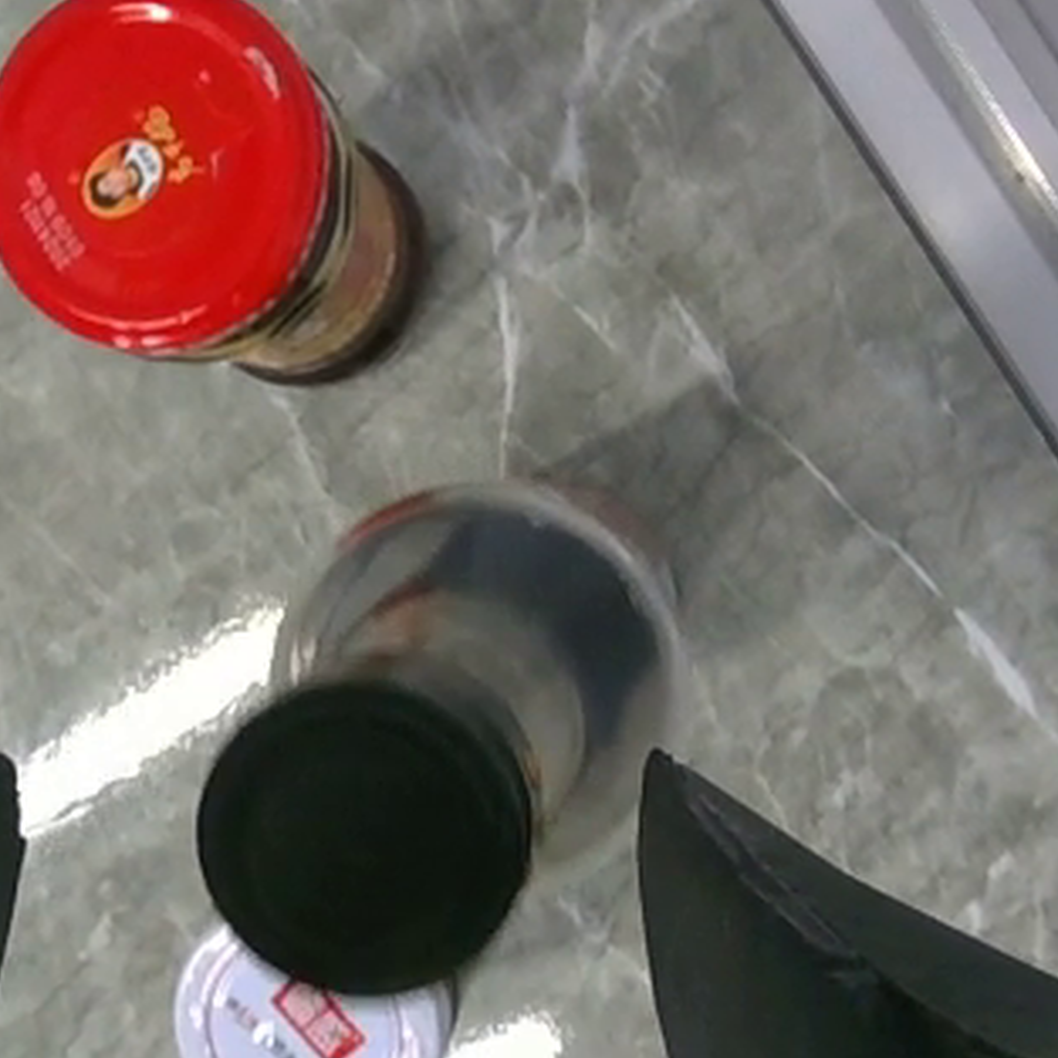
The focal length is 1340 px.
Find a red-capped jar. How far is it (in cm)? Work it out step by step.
Location: (187, 207)
Endpoints: (52, 318), (322, 92)
Span in pixels = sqrt((322 - 52)^2 + (318 - 92)^2) = 352 px
Real span ≈ 6.3 cm
Distance = focal length * real span / span in pixels = 1340 * 6.3 / 352 = 24.0 cm
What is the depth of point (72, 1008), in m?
0.410
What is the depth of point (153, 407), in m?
0.382
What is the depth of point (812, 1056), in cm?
9.0
